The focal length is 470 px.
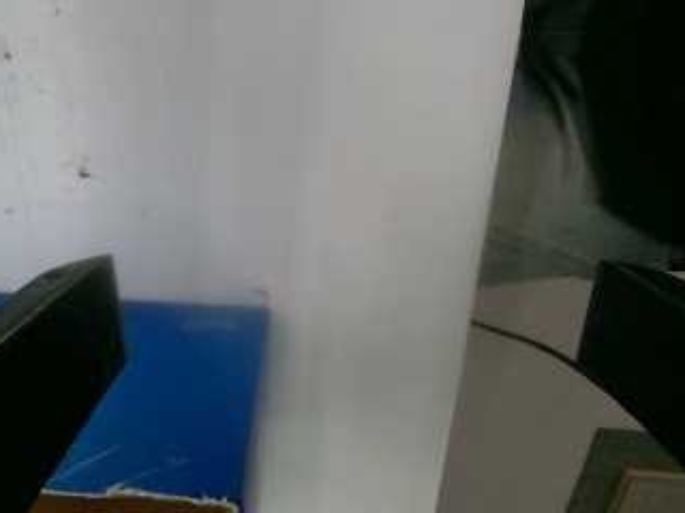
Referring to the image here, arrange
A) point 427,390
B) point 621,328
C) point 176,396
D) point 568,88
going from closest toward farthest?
point 621,328 → point 176,396 → point 427,390 → point 568,88

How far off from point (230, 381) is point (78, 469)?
0.268ft

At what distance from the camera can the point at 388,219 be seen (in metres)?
0.302

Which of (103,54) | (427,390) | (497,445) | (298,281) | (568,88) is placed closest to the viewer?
(103,54)

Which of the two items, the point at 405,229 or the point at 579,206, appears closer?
the point at 405,229

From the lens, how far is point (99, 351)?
0.082m

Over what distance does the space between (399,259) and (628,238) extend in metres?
0.217

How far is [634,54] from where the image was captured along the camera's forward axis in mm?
348

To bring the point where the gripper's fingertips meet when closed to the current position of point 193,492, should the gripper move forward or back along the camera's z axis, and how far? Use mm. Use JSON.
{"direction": "forward", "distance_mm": 53}

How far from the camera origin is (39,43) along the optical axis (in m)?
0.251

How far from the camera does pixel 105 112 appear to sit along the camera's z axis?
266mm

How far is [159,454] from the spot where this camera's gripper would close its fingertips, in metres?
0.125

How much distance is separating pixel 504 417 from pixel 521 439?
0.277 feet

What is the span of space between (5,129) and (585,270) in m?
0.458

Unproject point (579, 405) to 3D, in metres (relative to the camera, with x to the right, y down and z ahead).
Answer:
(0.560, 0.355, 1.149)

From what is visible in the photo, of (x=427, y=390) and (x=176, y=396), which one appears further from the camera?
(x=427, y=390)

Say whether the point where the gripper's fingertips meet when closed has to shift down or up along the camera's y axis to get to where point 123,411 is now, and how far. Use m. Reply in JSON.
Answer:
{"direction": "down", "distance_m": 0.063}

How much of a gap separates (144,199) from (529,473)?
1.251 meters

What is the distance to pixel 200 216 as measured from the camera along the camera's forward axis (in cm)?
29.2

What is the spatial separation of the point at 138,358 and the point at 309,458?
0.581 feet

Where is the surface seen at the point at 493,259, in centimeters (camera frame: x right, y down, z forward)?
(13.2, 0.3, 42.1)

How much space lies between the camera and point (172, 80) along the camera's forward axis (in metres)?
0.264

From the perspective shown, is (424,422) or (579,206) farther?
(579,206)

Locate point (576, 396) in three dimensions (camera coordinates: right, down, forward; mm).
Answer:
(550, 332, 1140)

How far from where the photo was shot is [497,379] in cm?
109.9

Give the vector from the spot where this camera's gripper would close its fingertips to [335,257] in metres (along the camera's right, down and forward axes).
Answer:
(-0.006, -0.007, 0.195)

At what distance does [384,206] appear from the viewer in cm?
29.9
